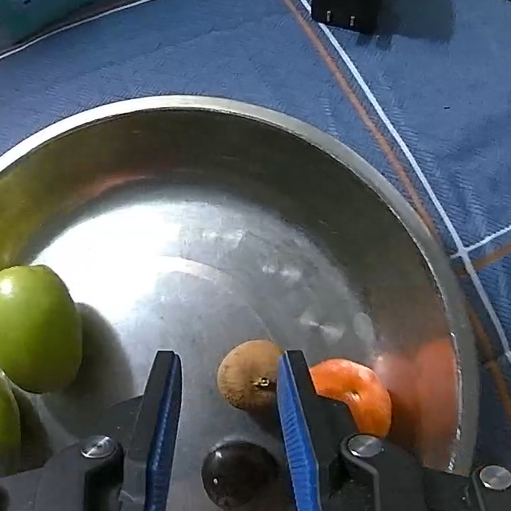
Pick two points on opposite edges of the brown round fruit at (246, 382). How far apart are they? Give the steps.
Real size ~ 2.4 cm
Edges: (243, 408), (252, 340)
Size in the image = sqrt((252 - 243)**2 + (408 - 340)**2) = 69 px
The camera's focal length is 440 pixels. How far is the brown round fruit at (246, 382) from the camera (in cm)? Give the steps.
Depth = focal length * real size / size in the image = 440 * 2.4 / 69 = 15.3 cm
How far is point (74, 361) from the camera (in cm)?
15.8
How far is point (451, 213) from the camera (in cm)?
17.3
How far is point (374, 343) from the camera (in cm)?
15.7
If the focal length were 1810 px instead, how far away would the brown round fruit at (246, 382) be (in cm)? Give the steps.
Depth = focal length * real size / size in the image = 1810 * 2.4 / 69 = 63.0 cm
